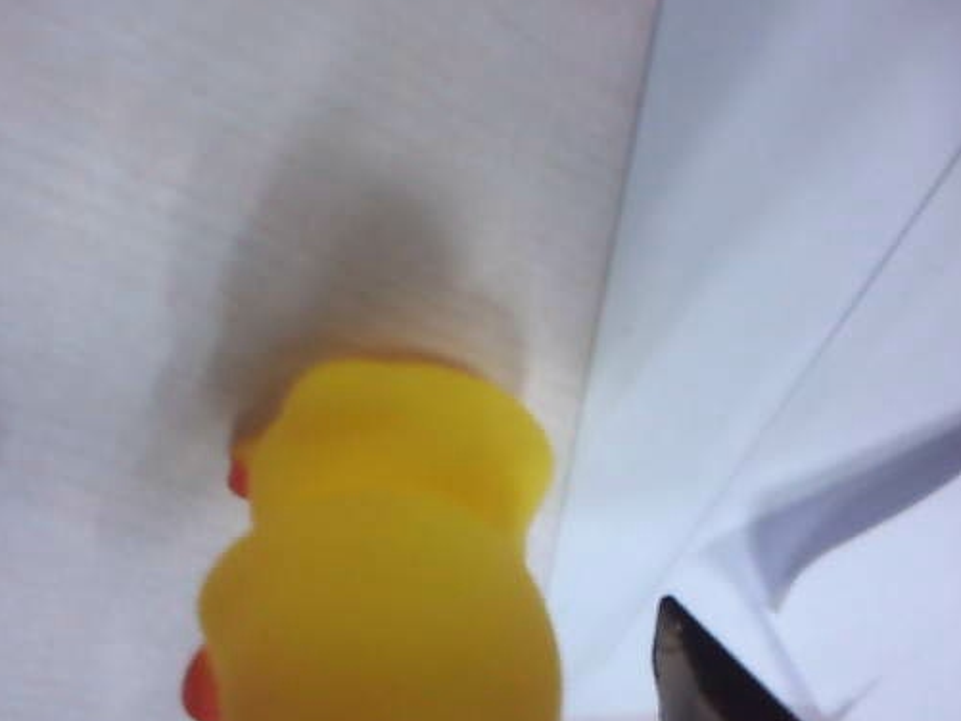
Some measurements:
To aim the arm at the yellow duck doll near x=376, y=610, jog it 0.3 inches right and 0.5 inches up.
